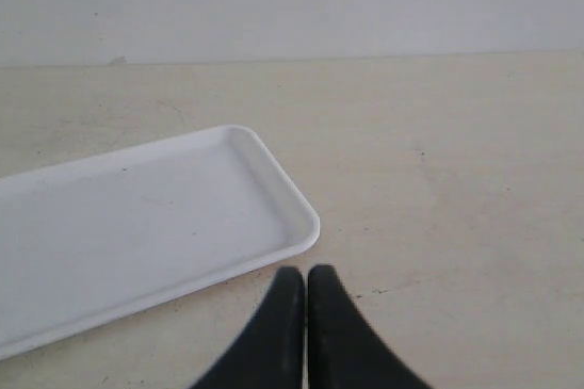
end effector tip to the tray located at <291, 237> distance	27.8 centimetres
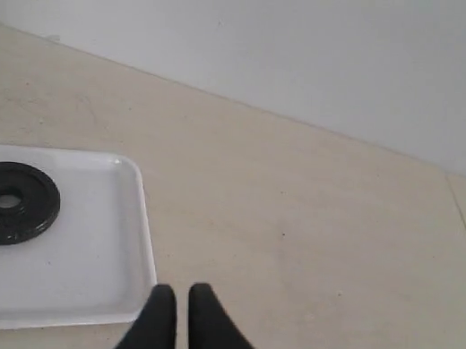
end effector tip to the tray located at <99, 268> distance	28.2 centimetres
